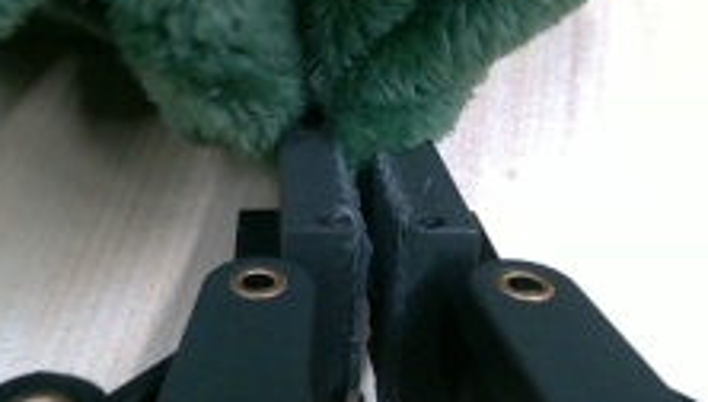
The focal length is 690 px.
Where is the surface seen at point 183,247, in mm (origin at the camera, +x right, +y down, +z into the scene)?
(-28, 7, 111)

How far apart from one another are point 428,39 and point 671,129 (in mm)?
77

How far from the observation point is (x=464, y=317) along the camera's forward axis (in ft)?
0.235

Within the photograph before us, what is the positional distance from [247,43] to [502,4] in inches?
1.15

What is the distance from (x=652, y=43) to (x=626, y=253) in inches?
1.96

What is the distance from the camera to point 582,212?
12.6cm

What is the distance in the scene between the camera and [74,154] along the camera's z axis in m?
0.115

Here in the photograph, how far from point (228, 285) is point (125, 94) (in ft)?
0.219

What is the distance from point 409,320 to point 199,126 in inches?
1.43

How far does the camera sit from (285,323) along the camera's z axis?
64 mm

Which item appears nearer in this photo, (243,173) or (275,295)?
(275,295)

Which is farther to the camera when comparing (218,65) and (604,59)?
(604,59)

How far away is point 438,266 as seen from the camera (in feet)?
0.248

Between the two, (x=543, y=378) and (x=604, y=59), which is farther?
(x=604, y=59)

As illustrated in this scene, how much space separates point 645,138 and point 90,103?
0.103 meters

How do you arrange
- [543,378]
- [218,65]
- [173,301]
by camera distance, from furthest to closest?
1. [173,301]
2. [218,65]
3. [543,378]

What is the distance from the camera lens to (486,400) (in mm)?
71

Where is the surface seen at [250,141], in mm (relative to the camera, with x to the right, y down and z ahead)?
(-14, -8, 92)

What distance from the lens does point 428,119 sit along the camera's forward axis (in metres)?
0.089

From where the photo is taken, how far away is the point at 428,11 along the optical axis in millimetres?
79

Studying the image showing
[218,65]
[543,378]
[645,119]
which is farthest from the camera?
[645,119]

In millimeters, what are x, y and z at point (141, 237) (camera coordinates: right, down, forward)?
(-35, 6, 111)

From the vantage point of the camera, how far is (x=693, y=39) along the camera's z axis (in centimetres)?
14.9
